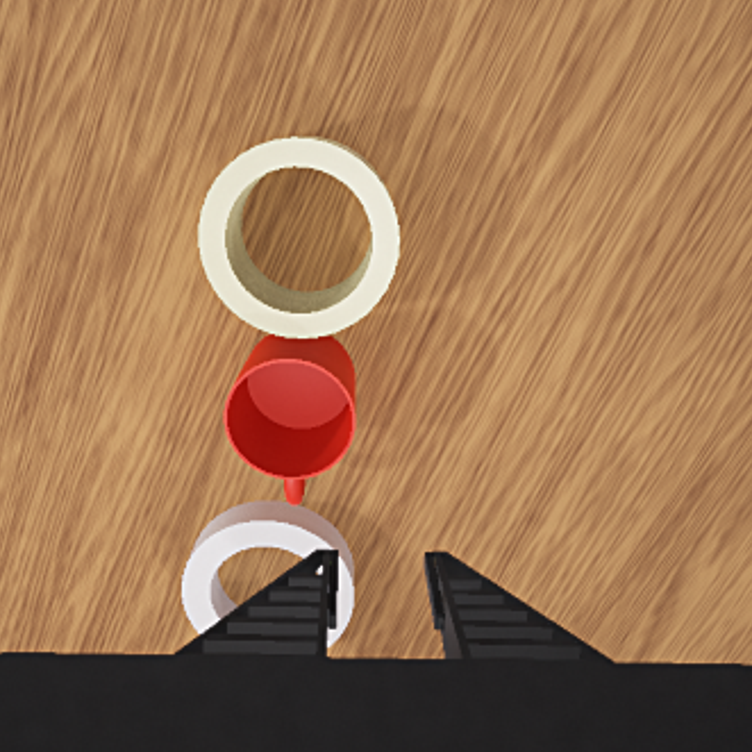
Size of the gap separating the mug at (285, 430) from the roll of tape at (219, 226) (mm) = 7
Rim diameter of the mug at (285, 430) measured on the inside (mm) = 67
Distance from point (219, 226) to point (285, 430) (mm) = 142
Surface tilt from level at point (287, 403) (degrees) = 0
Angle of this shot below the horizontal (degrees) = 69
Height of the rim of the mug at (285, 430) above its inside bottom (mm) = 59
